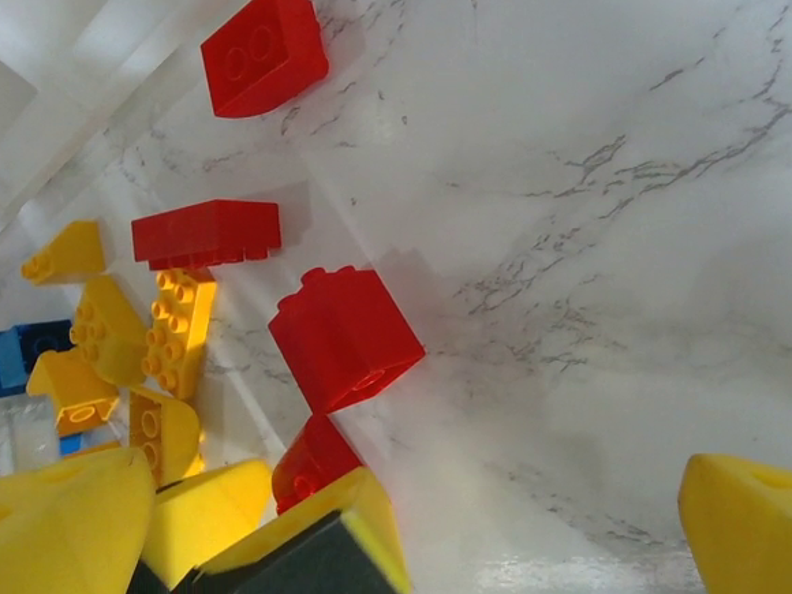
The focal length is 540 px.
### If the camera faces along -z, as in OpenGL, which would have the larger z coordinate, the red lego at (264, 56) or the yellow lego at (73, 257)? Format: JSON
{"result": "the red lego"}

### Split the photo with one vertical cut so the yellow lego at (73, 257) and the red lego at (264, 56) land in different parts: is the red lego at (264, 56) in the left or right part? Format: JSON
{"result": "right"}

### Suppose a robot drags the red lego at (264, 56) a little to the right. Relative to the image, is that toward the centre or away from the centre? Format: JSON
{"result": "toward the centre"}

### If this were one lens of a stereo pair, which would show the larger disparity between left and right images: the red lego at (264, 56) or the yellow lego at (73, 257)? Format: JSON
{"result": "the red lego"}

### If the photo were a map with north at the top, would the red lego at (264, 56) be south of the yellow brick at (182, 309)? Format: JSON
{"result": "no"}

### If this photo were rotated 180 degrees, would the yellow brick at (182, 309) end up right of centre? Format: JSON
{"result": "yes"}

